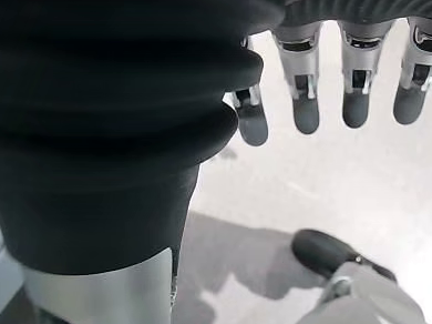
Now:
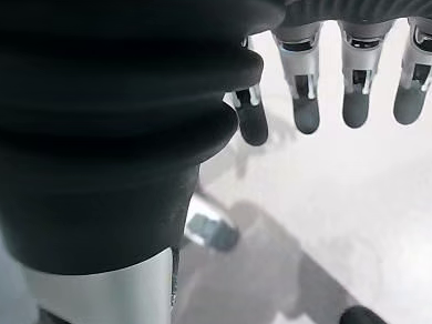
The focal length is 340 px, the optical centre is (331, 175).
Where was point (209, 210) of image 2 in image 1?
hidden
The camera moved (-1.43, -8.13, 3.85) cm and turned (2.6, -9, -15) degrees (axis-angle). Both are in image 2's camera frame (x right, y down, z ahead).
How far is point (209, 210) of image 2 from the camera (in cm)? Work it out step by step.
Match in image 1: hidden, so can't triangulate
Depth by eye ≈ 63.5 cm
